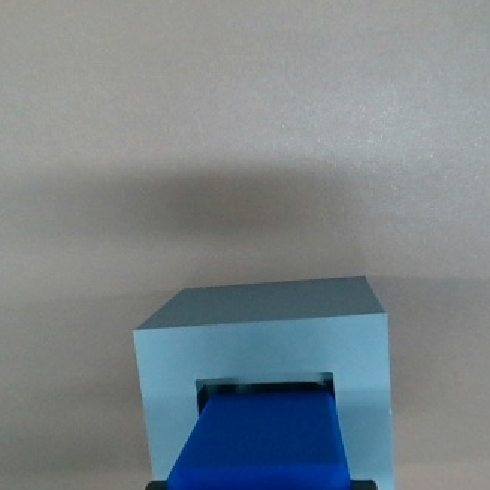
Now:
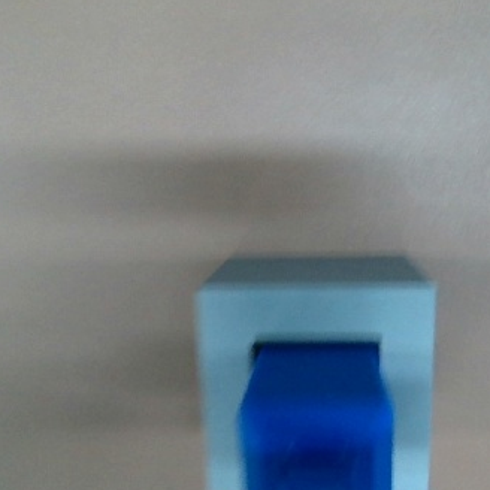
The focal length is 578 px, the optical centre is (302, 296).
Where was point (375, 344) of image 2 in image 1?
[328, 383]
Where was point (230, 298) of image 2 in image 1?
[170, 339]
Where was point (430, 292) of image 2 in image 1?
[383, 321]
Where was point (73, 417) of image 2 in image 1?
[29, 461]
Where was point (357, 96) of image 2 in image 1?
[302, 106]
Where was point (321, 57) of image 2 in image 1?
[260, 67]
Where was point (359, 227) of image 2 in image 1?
[313, 245]
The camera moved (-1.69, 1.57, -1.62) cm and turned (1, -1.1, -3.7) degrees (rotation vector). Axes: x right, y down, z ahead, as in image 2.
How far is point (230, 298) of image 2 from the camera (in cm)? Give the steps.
In image 1: (170, 339)
Lens distortion: small
Without the rotation = (170, 339) rotated by (-1, 1.1, 3.7) degrees = (179, 341)
Disparity in x = 179 - 230 = -51 px
Pixels from centre = 179 - 302 = -123 px
Depth = (focal length * move right - pixels from centre * move ahead) / disparity = (578 * (-1.69) - (-123) * (-1.62)) / (-51) = (-976.82 - 199.26) / (-51) = -1176.08 / (-51) = 23.1 cm
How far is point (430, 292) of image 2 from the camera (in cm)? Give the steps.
In image 1: (383, 321)
Lens distortion: small
Without the rotation = (383, 321) rotated by (-1, 1.1, 3.7) degrees = (392, 337)
Disparity in y = 337 - 292 = 45 px
Pixels from centre = 337 - 296 = 41 px
Depth = (focal length * move down - pixels from centre * move ahead) / disparity = (578 * 1.57 - 41 * (-1.62)) / 45 = (907.46 - (-66.42)) / 45 = 973.88 / 45 = 21.6 cm
